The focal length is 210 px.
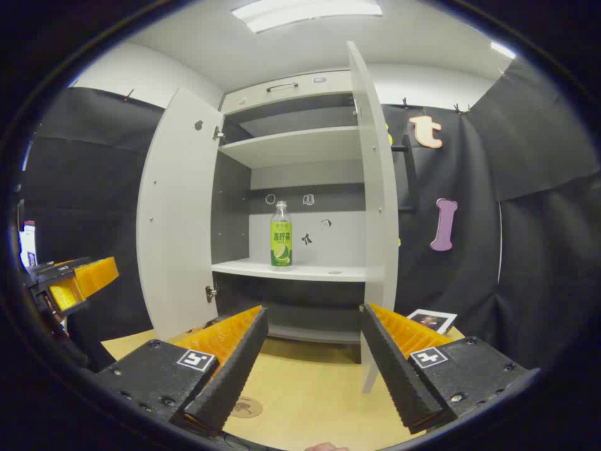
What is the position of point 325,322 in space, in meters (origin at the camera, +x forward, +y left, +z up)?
(0.638, -0.088, -0.393)

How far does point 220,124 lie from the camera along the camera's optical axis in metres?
0.567

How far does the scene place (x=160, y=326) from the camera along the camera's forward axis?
1.190 feet

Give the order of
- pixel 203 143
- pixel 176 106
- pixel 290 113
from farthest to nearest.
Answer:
pixel 290 113
pixel 203 143
pixel 176 106

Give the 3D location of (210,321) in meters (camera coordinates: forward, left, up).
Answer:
(0.556, 0.306, -0.360)

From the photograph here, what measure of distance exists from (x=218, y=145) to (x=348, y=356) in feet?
3.098

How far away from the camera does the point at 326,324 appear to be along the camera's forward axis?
0.625 meters

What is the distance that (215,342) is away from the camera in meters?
0.088

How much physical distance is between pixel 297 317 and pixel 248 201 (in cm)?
56.2

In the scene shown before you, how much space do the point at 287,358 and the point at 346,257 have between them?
1.587ft

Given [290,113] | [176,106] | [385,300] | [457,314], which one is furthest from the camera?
[457,314]

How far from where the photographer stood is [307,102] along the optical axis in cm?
54.3

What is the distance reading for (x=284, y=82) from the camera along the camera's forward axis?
52.7 centimetres

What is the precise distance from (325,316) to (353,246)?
32.3 centimetres

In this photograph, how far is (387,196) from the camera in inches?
8.54

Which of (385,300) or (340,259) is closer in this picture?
(385,300)

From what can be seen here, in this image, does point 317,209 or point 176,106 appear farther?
point 317,209

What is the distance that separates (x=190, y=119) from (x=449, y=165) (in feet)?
3.734

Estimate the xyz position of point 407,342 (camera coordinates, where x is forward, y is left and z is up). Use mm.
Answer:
(82, -58, -73)

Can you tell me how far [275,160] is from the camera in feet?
2.428

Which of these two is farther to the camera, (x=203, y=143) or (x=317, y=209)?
(x=317, y=209)

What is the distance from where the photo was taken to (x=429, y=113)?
843 mm

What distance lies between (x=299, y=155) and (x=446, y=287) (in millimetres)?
989
